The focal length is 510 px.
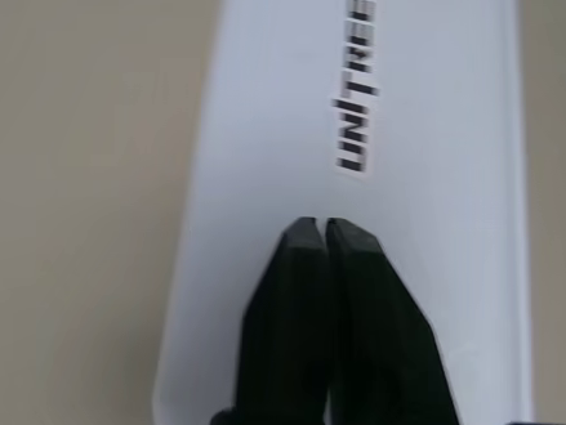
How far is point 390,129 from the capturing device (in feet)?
0.511

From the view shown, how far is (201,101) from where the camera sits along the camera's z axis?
15.5cm

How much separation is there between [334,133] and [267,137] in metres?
0.020

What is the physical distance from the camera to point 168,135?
15.3 centimetres

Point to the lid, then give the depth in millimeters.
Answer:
(355, 89), 158 millimeters

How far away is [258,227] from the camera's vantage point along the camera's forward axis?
14.6 centimetres

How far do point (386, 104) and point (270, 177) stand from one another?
4.3 cm

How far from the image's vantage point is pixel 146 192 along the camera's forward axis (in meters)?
0.152

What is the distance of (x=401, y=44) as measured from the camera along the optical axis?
0.164 m

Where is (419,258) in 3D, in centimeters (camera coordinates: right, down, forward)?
(3.9, 1.3, 14.6)

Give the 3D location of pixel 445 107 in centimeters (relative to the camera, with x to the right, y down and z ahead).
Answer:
(5.0, -3.3, 15.8)

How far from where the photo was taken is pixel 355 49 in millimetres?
162

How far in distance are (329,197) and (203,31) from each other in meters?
0.068

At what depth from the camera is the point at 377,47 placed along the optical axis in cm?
16.3

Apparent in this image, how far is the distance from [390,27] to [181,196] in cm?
8.6
